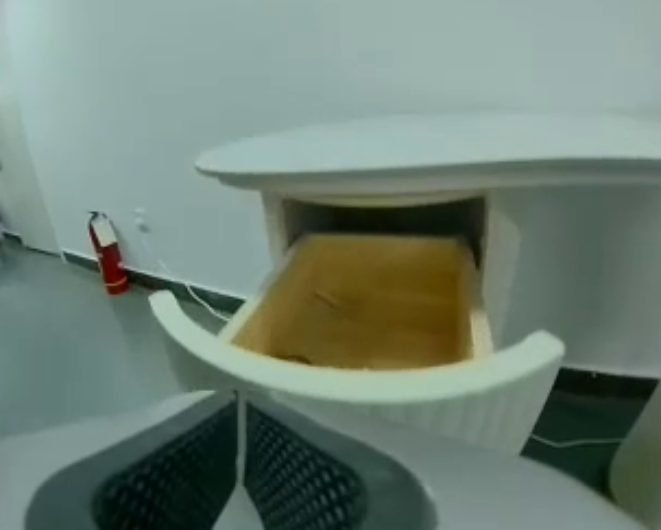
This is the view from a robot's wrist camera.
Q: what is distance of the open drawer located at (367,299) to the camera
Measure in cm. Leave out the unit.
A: 47.9
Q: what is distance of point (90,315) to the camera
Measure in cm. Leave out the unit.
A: 138.7
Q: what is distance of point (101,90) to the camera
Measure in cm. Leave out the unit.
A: 110.6
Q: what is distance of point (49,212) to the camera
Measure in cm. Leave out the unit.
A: 178.5
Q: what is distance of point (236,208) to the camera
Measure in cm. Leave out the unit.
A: 111.2
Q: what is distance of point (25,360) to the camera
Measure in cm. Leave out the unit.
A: 106.6
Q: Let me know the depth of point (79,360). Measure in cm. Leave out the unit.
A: 110.0
